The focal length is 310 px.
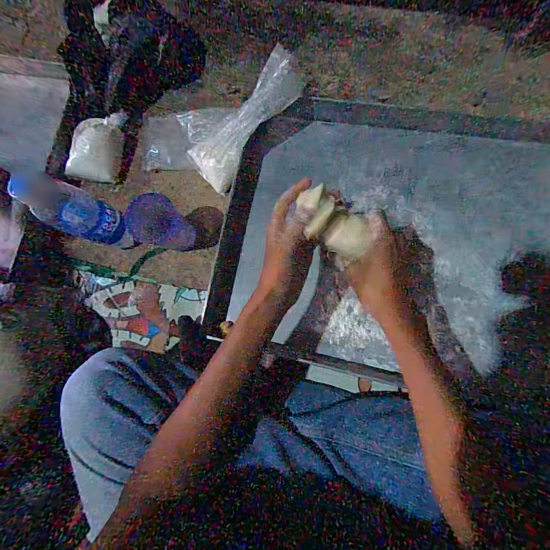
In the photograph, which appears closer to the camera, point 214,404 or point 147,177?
point 214,404

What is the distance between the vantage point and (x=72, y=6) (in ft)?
1.627

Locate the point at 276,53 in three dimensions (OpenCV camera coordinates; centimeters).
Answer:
(0.2, -32.1, 44.3)

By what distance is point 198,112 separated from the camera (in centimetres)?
53.5

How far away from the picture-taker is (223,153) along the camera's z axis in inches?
19.64

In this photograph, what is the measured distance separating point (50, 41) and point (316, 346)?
2.092 feet

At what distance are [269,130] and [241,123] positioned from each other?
4.5 cm

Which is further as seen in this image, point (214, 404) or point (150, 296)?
point (150, 296)

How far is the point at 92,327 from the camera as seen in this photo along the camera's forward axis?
0.549 meters

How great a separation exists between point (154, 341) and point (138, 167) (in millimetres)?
316

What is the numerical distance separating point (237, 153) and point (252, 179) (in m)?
0.046

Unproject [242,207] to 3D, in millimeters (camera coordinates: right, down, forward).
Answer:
(-54, -114, 510)

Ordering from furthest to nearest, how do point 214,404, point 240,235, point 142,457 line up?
point 240,235 > point 214,404 > point 142,457

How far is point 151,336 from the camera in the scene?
52.5cm

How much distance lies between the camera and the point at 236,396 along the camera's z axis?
417mm

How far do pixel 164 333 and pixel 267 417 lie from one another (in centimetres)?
22.8

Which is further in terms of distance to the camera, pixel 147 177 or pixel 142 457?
pixel 147 177

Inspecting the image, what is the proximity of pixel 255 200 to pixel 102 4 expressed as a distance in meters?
0.426

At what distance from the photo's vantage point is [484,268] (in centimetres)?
44.4

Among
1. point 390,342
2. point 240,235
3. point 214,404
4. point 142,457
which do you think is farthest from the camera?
point 240,235

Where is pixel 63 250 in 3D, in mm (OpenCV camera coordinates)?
(-357, -42, 514)

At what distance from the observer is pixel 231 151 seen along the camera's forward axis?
49.1 centimetres

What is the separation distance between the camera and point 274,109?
1.542 feet
